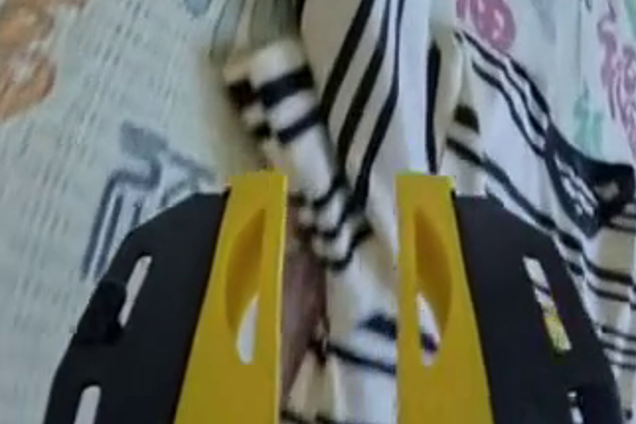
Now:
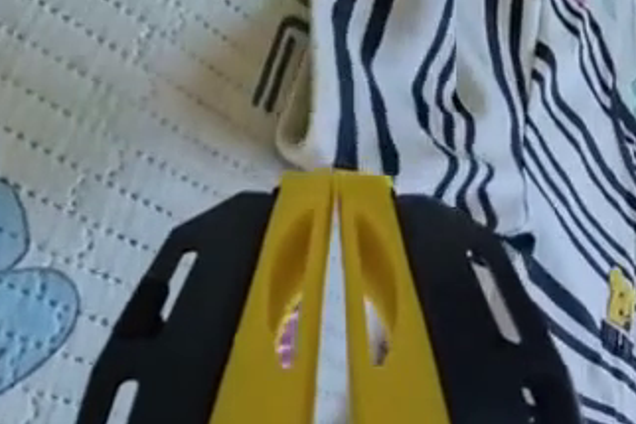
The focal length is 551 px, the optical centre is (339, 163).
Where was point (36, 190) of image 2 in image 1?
out of view
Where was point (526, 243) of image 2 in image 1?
hidden
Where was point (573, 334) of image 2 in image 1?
hidden
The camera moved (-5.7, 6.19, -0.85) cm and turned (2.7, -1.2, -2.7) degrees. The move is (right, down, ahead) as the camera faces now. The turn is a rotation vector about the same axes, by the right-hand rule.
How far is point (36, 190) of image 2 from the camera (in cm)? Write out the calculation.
Same point in image 1: out of view, so can't triangulate
Depth ≈ 13.2 cm
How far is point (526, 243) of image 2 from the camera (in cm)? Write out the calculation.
Same point in image 1: hidden, so can't triangulate
Depth ≈ 30.9 cm
